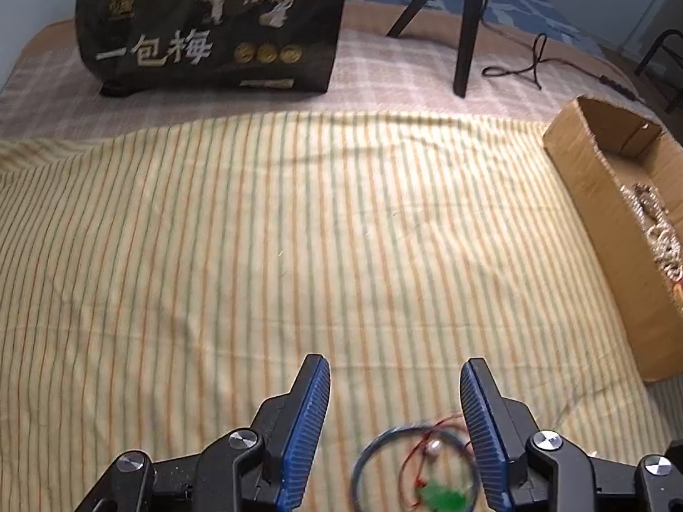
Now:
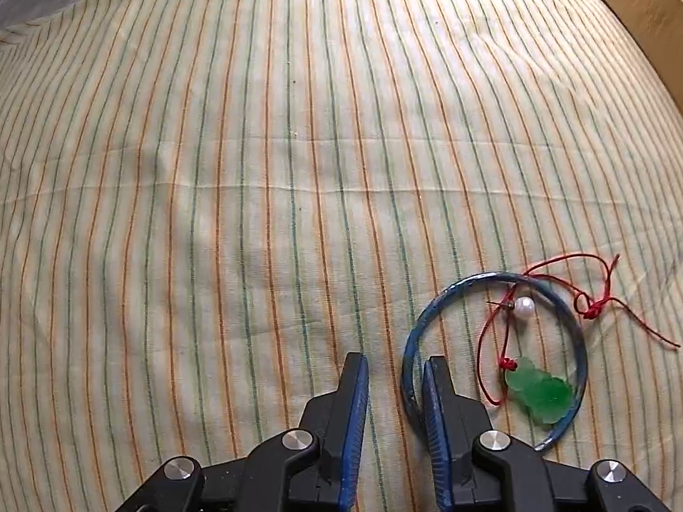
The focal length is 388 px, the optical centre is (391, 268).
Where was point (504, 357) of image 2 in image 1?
[419, 478]
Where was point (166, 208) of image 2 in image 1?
[196, 365]
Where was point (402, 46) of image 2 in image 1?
[366, 239]
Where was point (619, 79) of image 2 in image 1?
[544, 250]
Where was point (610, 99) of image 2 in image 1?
[531, 273]
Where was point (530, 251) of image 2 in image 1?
[443, 408]
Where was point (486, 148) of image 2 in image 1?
[419, 332]
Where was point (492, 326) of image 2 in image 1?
[412, 458]
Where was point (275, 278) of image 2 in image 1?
hidden
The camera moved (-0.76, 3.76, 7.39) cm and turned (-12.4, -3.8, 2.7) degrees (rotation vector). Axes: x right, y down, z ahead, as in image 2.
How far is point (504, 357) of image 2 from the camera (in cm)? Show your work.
In image 1: (419, 478)
Lens distortion: too large to triangulate
Depth by eye ≈ 12.9 cm
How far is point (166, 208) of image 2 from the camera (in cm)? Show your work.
In image 1: (196, 365)
Lens distortion: too large to triangulate
Depth by eye ≈ 12.3 cm
